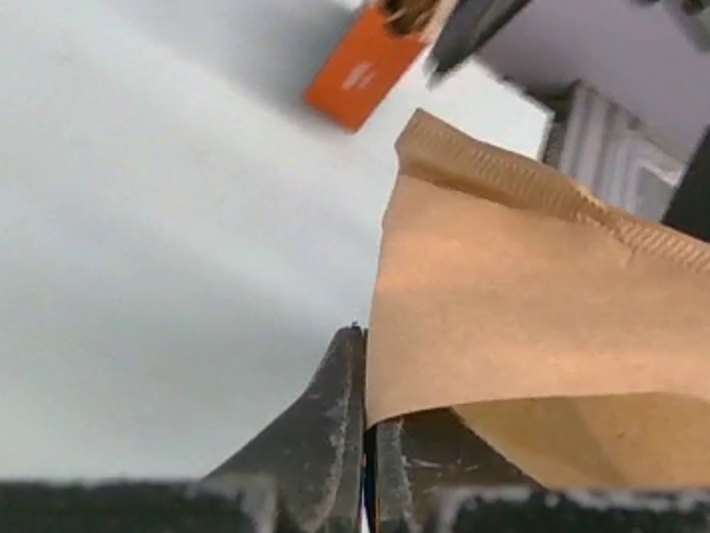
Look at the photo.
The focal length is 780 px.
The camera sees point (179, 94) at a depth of 61.1 cm.
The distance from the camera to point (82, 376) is 49.2 cm.
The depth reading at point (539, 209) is 15.1 cm.
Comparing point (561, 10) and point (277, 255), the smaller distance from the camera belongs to point (277, 255).
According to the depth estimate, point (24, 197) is 52.3 cm from the camera.
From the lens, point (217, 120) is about 61.6 cm away.
